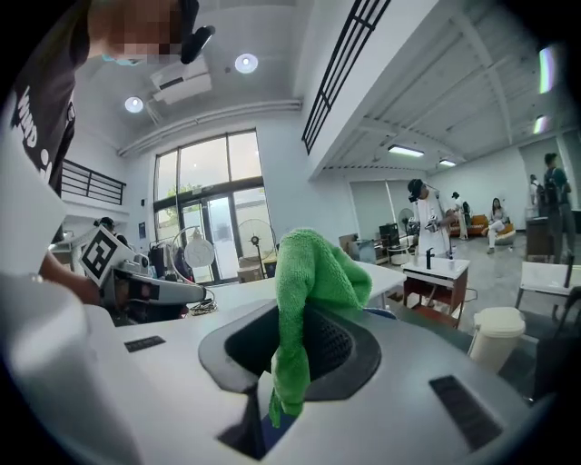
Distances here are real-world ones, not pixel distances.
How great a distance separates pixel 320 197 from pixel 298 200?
622 millimetres

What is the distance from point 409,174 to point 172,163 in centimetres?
833.4

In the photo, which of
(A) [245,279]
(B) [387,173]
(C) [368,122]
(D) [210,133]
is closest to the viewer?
(C) [368,122]

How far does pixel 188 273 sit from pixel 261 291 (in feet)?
11.281

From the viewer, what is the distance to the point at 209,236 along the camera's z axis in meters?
3.418

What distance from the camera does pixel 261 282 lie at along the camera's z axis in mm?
928

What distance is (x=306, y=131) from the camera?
3.194m

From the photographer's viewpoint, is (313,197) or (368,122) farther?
(313,197)

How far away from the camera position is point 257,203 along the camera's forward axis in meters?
3.603

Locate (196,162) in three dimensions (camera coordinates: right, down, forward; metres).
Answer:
(-2.862, -2.094, 3.392)

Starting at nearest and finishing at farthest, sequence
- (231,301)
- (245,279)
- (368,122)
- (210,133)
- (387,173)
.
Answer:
(231,301) < (368,122) < (245,279) < (210,133) < (387,173)

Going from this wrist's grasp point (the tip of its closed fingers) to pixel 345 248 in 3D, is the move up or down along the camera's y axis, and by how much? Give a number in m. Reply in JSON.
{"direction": "down", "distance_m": 0.398}

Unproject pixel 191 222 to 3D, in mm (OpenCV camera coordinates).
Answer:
(-2822, -271, 3352)

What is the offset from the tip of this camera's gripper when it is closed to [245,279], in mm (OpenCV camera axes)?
(-947, 931, 2573)

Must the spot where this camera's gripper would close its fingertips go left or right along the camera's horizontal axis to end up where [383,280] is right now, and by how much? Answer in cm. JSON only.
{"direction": "right", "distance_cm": 44.1}

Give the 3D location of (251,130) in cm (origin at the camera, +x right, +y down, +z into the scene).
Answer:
(-126.2, -314.3, 360.6)

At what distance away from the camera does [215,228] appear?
3455 millimetres

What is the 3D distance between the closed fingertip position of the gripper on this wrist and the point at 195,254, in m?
0.545

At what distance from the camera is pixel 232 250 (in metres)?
3.502

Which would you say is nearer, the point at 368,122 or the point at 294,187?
the point at 368,122

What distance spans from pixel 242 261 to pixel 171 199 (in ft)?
9.581

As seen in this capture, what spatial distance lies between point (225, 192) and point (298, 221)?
7.016 ft

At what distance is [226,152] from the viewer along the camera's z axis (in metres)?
3.506

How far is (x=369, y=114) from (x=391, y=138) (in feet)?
2.907

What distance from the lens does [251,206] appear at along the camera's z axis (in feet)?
11.766

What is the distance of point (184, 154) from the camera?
3.339m

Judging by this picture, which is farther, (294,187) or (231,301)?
(294,187)
